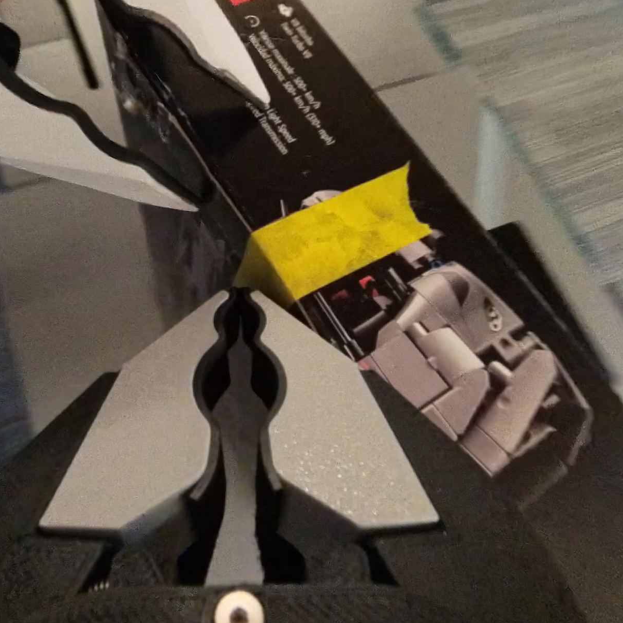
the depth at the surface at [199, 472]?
2.7in.
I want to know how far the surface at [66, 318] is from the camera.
18.1in.
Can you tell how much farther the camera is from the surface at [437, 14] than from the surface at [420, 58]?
46.0in.
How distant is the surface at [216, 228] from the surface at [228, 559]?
16.0in.
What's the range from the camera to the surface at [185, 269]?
9.1in.
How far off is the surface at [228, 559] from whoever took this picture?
16.6in.
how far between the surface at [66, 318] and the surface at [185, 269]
12.6in.
